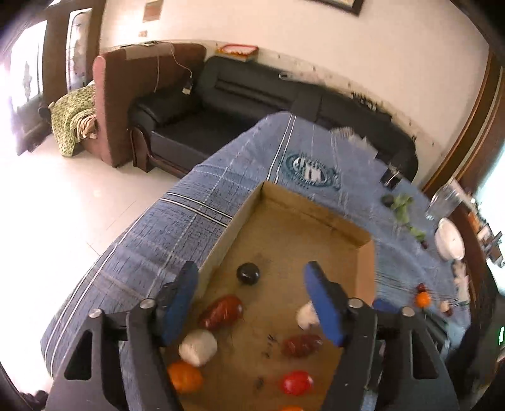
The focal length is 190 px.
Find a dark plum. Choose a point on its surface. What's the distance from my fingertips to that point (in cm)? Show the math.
Where the fingertips would meet: at (251, 263), depth ≈ 13.1 cm
Dark plum: at (248, 273), depth ≈ 20.3 cm
Forward = object depth - fingertip depth = 20.3 - 13.1 = 7.2 cm
Right of the fingertips ≈ -0.3 cm
Down from the fingertips ≈ 3.1 cm
Distance = √(forward² + right² + down²) = √(7.2² + (-0.3)² + 3.1²) = 7.8 cm
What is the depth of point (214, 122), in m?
1.215
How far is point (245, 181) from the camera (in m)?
0.319
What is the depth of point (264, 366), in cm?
15.1
